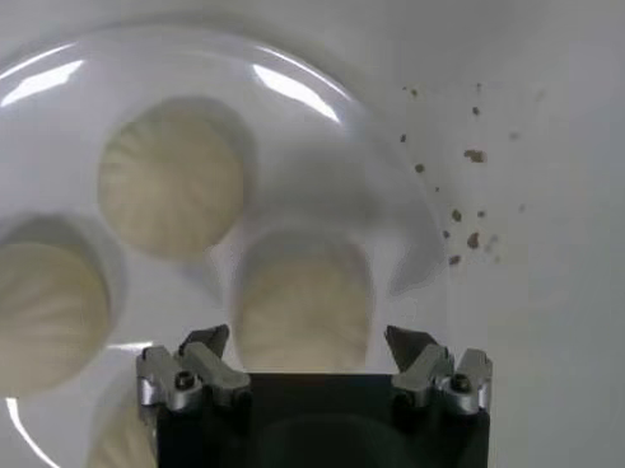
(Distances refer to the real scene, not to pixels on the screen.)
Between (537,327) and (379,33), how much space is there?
22.0 cm

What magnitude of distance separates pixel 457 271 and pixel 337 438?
177 millimetres

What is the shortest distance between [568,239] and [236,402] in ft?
0.834

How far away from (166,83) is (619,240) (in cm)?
31.2

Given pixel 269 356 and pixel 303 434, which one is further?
pixel 269 356

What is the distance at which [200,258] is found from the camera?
245mm

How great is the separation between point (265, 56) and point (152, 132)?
77mm

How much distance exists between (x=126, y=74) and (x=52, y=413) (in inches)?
7.79

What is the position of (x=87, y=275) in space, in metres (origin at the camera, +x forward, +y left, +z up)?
(0.227, 0.127, -0.023)

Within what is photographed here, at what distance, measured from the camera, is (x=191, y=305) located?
0.245 metres

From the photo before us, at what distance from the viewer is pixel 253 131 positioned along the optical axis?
0.245 metres

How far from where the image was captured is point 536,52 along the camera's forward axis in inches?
11.35

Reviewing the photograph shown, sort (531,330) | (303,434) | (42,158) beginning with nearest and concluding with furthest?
1. (303,434)
2. (42,158)
3. (531,330)

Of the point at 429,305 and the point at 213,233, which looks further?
the point at 429,305

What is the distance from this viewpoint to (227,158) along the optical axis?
0.773 feet

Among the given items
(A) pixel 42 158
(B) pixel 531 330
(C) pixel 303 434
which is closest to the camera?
(C) pixel 303 434

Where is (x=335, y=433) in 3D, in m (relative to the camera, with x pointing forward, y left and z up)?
(0.131, -0.007, -0.063)

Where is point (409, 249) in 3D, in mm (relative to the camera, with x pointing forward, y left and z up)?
(256, -58, -10)

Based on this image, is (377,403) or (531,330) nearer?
(377,403)

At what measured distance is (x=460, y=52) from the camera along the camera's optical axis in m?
0.279

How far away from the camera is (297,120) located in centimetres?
24.5

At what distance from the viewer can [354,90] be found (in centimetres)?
26.6

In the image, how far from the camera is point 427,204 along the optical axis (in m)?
0.251
